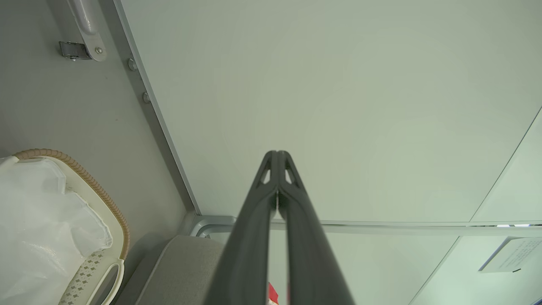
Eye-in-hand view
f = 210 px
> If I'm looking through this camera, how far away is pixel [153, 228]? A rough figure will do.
Approx. 72 centimetres.
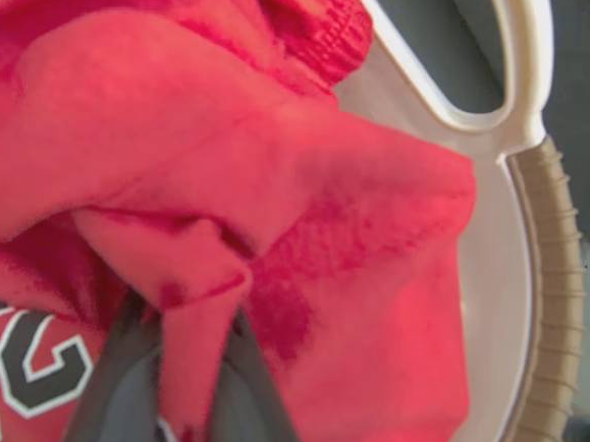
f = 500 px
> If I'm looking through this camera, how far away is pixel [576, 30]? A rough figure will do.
Approx. 29 centimetres.
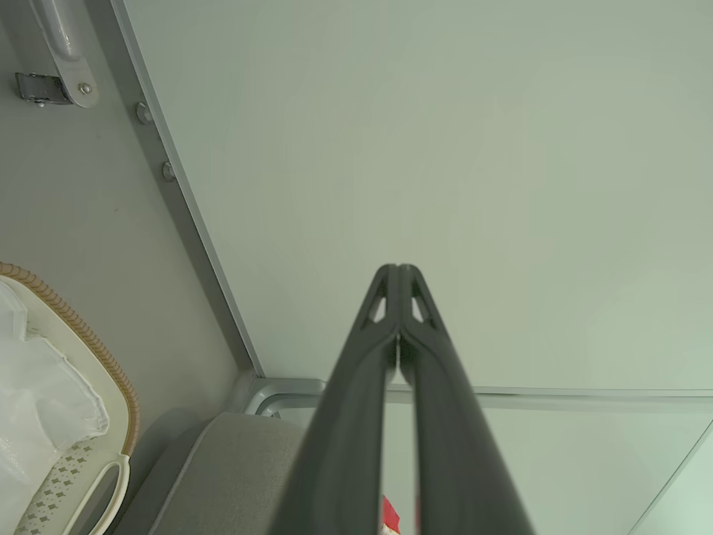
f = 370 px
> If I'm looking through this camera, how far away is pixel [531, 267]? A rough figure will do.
Approx. 63 centimetres.
